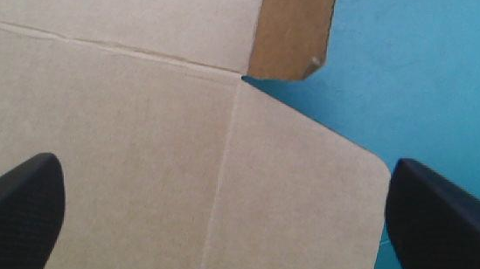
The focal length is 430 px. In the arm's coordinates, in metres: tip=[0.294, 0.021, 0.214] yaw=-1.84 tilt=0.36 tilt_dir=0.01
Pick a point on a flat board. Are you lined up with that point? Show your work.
Flat board: at (118, 16)
Where the gripper would land: (246, 123)
Gap right in the image: about -0.078 m
Gap up in the image: about 0.062 m
Image right, in the arm's axes = (cos(yaw), sin(yaw)) = (cos(-1.84), sin(-1.84)) = (-0.266, -0.964)
Image up, in the arm's axes = (-sin(yaw), cos(yaw)) = (0.964, -0.266)
Move = gap right * image right + gap up * image up = -0.078 * (-0.266, -0.964) + 0.062 * (0.964, -0.266) = (0.081, 0.059) m
Goal = tip + move = (0.294, 0.021) + (0.081, 0.059) = (0.375, 0.080) m
Length of the move = sqrt(0.081^2 + 0.059^2) = 0.100 m
Lined up (within 0.02 m)? 0.100 >= 0.02, so no
